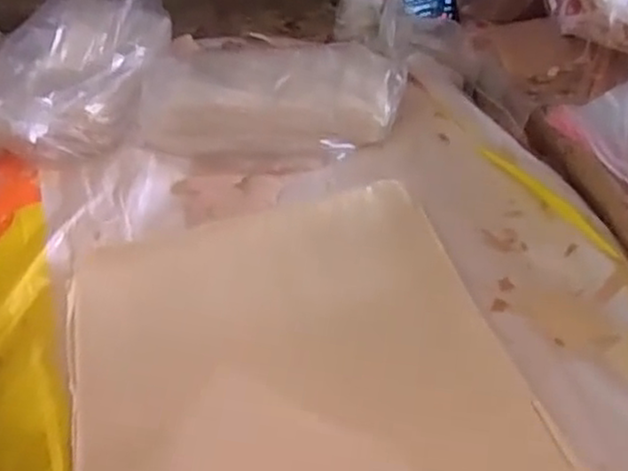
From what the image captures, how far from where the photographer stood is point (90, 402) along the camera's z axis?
21.96 inches

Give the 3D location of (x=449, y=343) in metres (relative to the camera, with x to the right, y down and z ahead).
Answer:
(0.111, 0.088, 0.568)

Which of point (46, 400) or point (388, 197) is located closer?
point (46, 400)

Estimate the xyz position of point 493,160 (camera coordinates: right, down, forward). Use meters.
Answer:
(0.200, -0.084, 0.761)

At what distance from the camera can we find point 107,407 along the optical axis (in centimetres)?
55.0

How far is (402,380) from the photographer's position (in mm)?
553

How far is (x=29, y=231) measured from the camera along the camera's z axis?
691mm

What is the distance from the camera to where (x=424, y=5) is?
3.052ft

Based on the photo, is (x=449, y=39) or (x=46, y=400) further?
(x=449, y=39)

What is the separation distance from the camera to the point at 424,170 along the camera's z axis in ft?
2.484

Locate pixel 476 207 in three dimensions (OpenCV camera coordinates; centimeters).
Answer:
(17.0, -3.0, 71.6)

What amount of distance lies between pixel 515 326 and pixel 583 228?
0.150m

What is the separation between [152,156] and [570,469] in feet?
1.713

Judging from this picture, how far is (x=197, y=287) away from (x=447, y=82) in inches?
16.25

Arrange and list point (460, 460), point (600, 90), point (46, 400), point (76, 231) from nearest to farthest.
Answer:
point (460, 460) < point (46, 400) < point (76, 231) < point (600, 90)

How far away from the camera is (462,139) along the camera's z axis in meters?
0.787

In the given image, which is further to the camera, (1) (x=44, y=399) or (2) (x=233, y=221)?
(2) (x=233, y=221)

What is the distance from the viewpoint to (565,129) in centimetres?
69.2

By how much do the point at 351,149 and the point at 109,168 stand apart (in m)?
0.260

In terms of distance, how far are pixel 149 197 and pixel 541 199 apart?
0.407 meters

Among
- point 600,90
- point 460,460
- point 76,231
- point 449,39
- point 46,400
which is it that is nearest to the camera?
point 460,460

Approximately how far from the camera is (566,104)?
754 millimetres

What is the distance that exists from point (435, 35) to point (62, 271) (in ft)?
1.836
